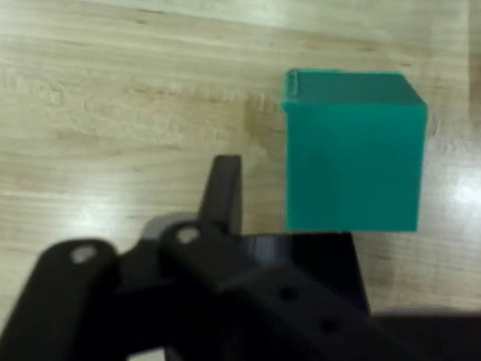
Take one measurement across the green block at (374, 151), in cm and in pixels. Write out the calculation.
Physical size: about 4.3 cm
Endpoints: (287, 149), (422, 153)
Apparent size = sqrt((422 - 287)^2 + (153 - 149)^2) = 135 px
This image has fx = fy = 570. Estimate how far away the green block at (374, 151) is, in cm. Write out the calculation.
Depth = focal length * physical size / apparent size = 570 * 4.3 / 135 = 18.2 cm
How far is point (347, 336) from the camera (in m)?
0.080
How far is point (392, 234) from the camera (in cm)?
24.0
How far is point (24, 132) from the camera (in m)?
0.230
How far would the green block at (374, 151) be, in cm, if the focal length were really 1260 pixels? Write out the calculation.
Depth = focal length * physical size / apparent size = 1260 * 4.3 / 135 = 40.1 cm
